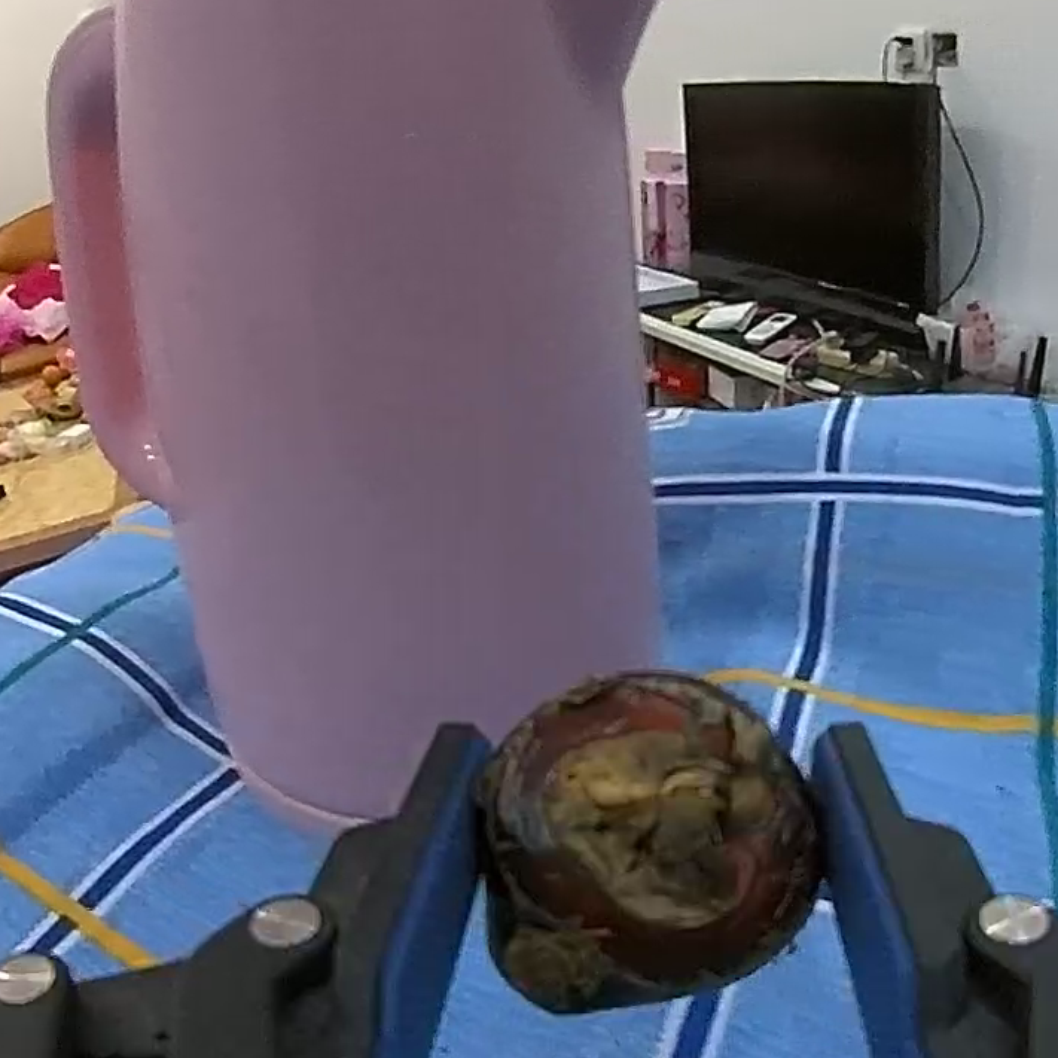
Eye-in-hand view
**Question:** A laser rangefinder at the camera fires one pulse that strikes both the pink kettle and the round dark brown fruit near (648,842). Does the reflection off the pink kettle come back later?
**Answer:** Yes

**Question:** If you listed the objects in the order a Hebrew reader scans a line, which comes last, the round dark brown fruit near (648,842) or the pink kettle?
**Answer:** The pink kettle

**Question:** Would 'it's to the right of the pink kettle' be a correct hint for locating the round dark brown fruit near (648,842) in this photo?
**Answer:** Yes

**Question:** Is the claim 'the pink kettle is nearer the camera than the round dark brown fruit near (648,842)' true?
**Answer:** No

